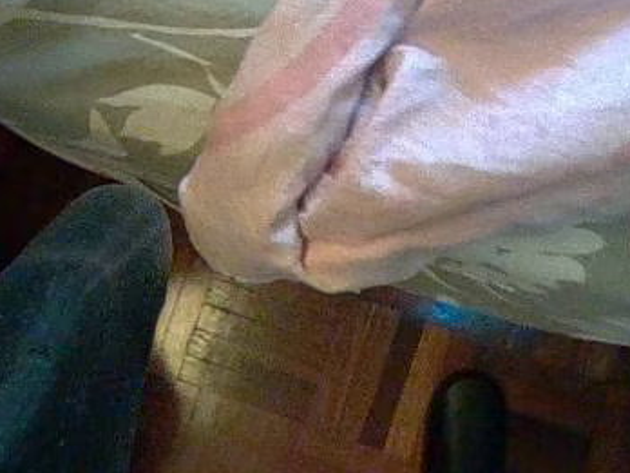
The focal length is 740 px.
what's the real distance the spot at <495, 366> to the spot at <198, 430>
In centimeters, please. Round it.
28 cm
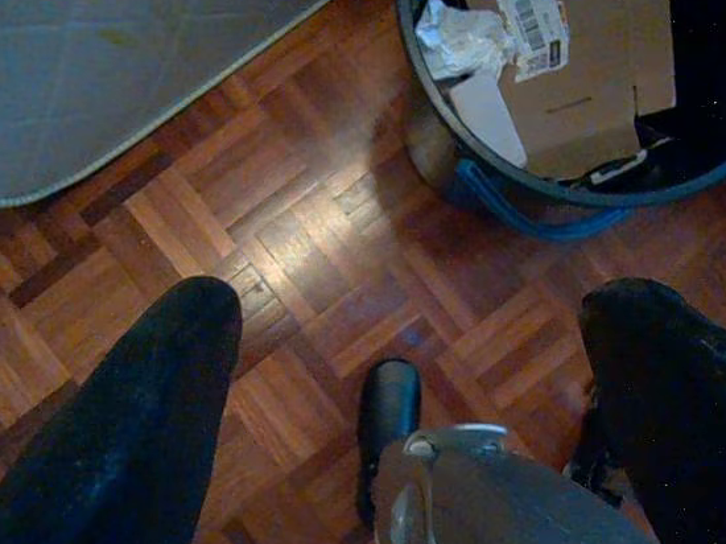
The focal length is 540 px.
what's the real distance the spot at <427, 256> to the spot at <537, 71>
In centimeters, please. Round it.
24 cm
